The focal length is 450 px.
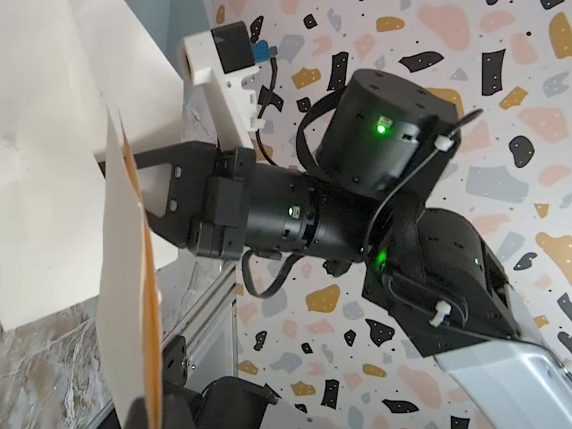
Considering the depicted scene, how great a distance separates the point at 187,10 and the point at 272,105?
23.0 cm

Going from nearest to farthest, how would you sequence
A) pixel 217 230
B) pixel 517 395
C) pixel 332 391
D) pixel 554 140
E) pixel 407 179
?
pixel 217 230 → pixel 407 179 → pixel 517 395 → pixel 554 140 → pixel 332 391

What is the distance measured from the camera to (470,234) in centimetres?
35.7

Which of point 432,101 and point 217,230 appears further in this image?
point 432,101

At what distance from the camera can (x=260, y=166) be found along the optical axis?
0.310 m

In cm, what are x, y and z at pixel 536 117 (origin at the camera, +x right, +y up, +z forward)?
(29.8, 11.8, 65.9)

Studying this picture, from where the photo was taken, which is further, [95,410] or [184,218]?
[95,410]

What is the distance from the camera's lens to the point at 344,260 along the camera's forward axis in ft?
1.113

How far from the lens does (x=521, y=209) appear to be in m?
0.698

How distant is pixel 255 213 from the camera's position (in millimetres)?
298

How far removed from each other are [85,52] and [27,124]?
0.183ft

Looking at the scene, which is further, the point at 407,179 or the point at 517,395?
the point at 517,395

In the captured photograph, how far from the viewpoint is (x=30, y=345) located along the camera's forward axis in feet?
1.123

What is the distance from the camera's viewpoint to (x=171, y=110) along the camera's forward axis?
285 millimetres

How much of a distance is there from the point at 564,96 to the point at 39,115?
2.052 ft

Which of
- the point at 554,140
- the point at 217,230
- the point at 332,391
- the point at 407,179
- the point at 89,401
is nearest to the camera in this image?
the point at 217,230

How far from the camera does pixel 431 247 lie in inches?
12.98

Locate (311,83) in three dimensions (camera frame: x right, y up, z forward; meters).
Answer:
(0.032, 0.182, 0.687)

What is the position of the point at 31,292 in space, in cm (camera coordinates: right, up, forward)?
(-17.5, -5.3, 28.4)

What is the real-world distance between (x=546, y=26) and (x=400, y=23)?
0.156 metres

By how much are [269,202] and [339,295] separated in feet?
1.651

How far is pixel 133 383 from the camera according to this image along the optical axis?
100mm

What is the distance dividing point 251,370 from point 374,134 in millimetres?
669
